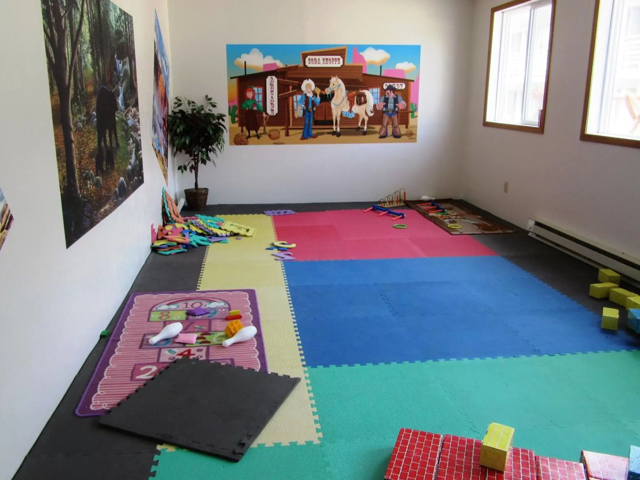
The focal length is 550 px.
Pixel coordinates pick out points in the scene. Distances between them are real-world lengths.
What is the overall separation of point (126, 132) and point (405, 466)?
3107mm

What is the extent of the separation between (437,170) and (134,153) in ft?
14.3

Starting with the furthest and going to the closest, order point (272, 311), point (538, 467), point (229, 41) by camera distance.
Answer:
point (229, 41)
point (272, 311)
point (538, 467)

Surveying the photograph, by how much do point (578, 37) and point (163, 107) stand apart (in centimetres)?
414

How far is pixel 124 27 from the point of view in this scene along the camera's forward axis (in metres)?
4.13

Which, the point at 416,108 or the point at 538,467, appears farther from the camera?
the point at 416,108

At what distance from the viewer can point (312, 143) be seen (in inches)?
280

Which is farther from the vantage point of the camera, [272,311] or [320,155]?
[320,155]

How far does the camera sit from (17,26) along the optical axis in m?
2.26

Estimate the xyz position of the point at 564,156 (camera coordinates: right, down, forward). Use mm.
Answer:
(2276, -779, 5225)

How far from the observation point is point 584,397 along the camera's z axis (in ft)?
9.24

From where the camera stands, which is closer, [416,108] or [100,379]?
[100,379]

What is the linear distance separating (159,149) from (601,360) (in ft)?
14.4

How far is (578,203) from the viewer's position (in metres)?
5.04

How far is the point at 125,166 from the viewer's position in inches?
159

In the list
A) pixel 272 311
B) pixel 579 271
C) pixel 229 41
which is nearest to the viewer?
pixel 272 311

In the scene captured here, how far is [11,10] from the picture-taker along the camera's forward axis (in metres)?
2.20

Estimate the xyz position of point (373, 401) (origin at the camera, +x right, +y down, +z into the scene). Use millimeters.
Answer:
(266, 799, 2745)

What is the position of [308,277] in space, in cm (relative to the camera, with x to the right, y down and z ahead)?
(-10, 31, 445)

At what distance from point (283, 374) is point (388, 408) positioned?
1.94 feet

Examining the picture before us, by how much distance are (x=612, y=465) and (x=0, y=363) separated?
7.75 ft

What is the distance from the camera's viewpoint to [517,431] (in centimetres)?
253

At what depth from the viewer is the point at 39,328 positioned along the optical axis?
242 centimetres
